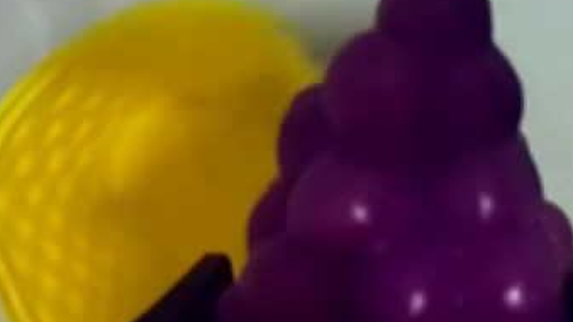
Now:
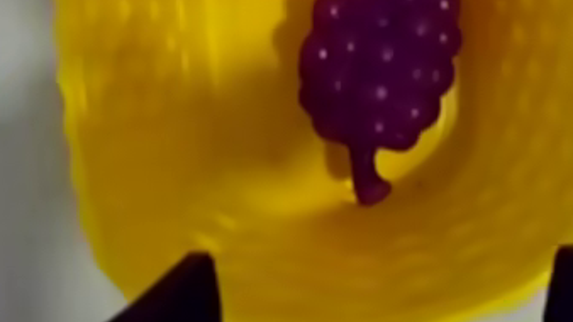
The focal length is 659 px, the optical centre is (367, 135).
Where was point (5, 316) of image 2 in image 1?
out of view
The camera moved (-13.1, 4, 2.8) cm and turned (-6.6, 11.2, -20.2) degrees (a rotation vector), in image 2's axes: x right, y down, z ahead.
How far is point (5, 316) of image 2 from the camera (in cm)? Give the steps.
Match in image 1: out of view, so can't triangulate
Depth ≈ 34.4 cm
